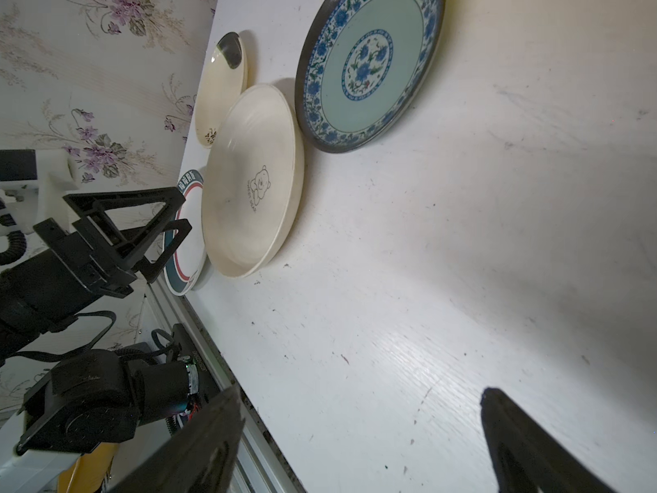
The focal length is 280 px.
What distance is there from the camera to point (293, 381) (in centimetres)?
26.2

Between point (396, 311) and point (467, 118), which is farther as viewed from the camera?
point (396, 311)

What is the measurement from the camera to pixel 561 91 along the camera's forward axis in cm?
12.9

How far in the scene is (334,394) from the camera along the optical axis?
0.23 metres

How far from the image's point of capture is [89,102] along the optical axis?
500mm

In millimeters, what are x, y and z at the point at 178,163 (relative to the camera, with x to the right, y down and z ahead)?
(-303, -159, 603)

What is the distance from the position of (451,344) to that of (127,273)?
0.27m

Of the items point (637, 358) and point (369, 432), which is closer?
point (637, 358)

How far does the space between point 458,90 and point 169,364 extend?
0.43m

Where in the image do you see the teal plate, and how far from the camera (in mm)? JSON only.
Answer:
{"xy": [368, 72], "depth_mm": 224}

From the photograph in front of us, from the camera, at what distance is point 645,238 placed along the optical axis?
104mm

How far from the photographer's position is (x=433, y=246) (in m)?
0.17

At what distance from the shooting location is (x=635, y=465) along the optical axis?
0.10 m

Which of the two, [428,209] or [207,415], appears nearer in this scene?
[207,415]

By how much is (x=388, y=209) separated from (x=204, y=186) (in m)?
0.28

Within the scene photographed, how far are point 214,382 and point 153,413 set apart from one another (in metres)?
0.07

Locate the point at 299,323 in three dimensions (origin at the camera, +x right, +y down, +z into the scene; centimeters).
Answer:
(-2.5, 6.7, 26.3)

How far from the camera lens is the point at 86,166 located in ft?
1.72
